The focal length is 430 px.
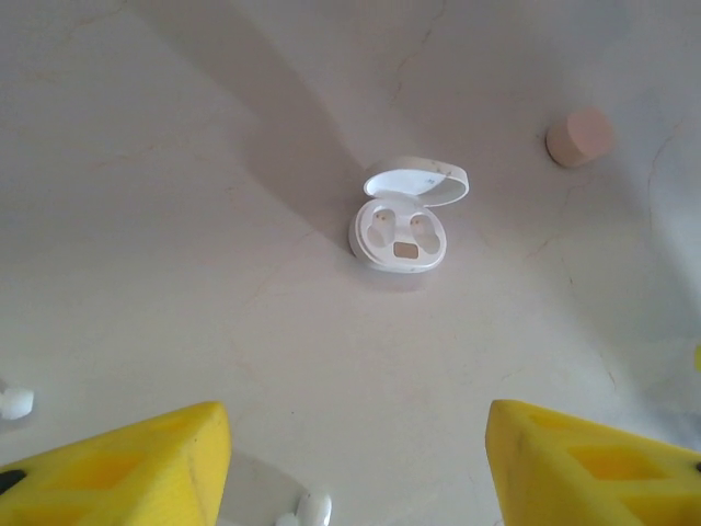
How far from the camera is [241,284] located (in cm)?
21.4

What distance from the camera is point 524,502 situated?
0.075m

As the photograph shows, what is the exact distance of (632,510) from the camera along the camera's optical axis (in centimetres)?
5.7

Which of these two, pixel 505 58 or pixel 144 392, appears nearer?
pixel 144 392

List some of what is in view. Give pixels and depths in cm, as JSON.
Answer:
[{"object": "white charging case", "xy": [403, 227], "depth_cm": 24.3}, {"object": "worktop", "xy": [164, 219], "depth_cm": 20.6}]

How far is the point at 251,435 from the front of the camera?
19.8 centimetres

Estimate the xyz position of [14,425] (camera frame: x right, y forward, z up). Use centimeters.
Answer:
(-12.9, 16.3, -6.2)

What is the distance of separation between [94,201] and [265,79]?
0.385ft

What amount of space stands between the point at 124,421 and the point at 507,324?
22.4 centimetres

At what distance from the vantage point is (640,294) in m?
0.351

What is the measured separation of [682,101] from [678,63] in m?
0.057

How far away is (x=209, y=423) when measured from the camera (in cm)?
8.2

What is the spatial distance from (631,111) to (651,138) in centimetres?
3.4

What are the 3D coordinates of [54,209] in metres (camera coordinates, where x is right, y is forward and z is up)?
(-0.130, 0.187, 0.023)

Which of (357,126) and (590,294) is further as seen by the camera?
(590,294)

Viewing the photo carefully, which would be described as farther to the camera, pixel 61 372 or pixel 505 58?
pixel 505 58

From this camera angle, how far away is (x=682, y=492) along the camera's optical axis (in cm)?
5.7

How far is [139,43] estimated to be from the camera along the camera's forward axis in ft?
0.731
